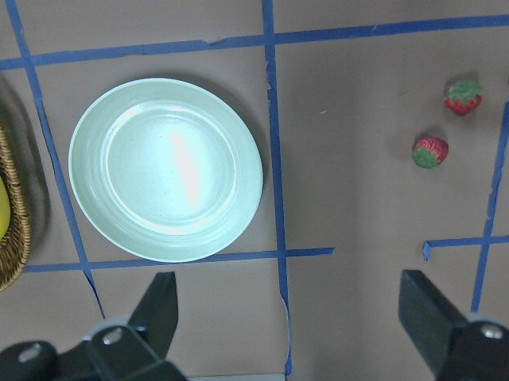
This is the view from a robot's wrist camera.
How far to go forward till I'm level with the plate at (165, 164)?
24.0 cm.

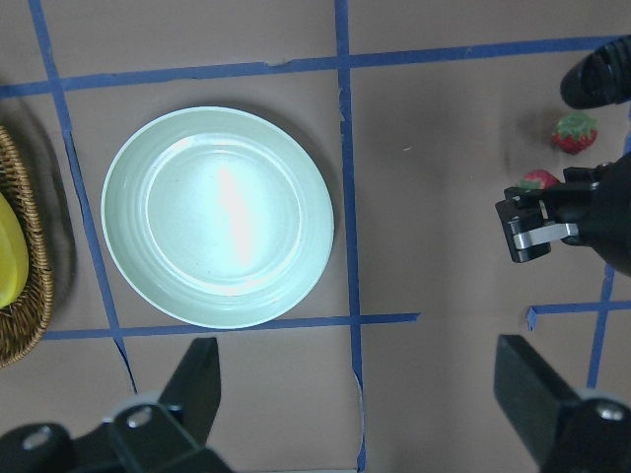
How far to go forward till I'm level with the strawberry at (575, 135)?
22.3 cm.

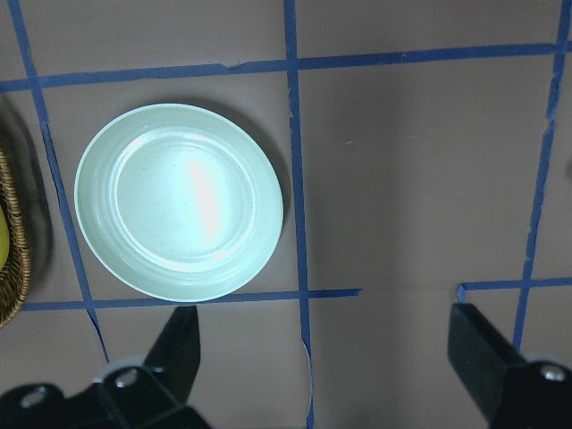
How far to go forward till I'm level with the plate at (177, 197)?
25.5 cm.

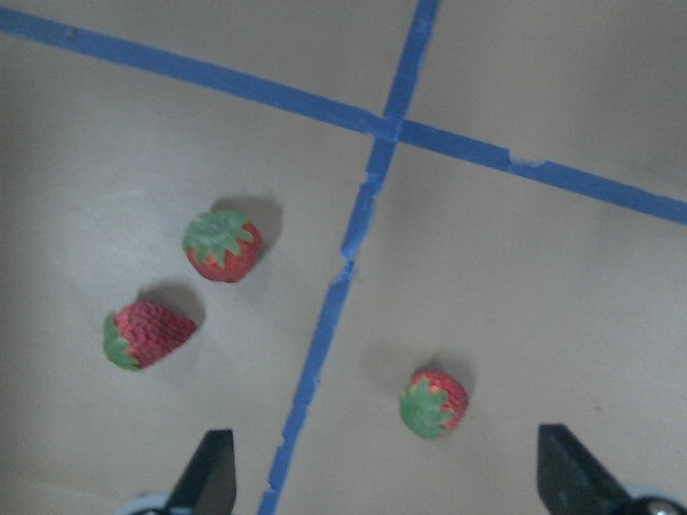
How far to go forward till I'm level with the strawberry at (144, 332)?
5.9 cm.

